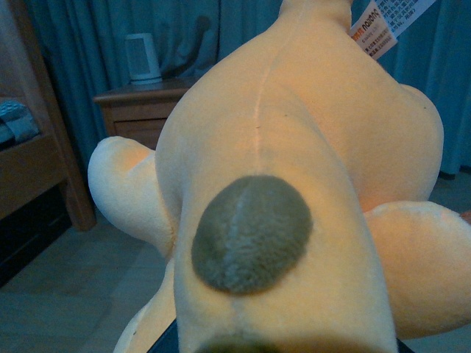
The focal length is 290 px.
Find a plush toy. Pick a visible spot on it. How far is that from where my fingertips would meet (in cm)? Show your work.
Where the fingertips would meet: pixel (258, 245), depth ≈ 10.0 cm
Plush toy: pixel (282, 190), depth ≈ 5.7 cm
Ahead = object depth - fingertip depth = 5.7 - 10.0 = -4.3 cm
Right of the fingertips ≈ 0.1 cm
Down from the fingertips ≈ -2.0 cm
Straight-line distance = √(ahead² + right² + down²) = √((-4.3)² + 0.1² + (-2.0)²) = 4.7 cm
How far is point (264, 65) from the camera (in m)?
0.095
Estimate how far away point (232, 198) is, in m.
0.057
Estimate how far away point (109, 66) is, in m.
1.196
